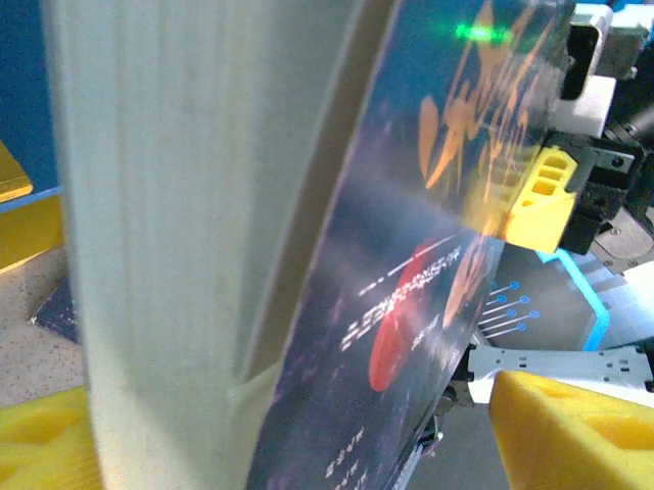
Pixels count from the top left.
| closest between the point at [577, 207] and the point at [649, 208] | the point at [577, 207] |
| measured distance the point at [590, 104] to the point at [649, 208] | 12.8 cm |
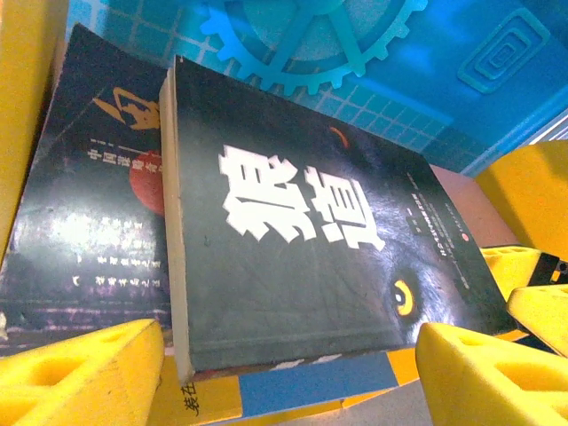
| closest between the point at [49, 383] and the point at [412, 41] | the point at [49, 383] |
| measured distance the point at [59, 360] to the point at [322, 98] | 49.1 cm |
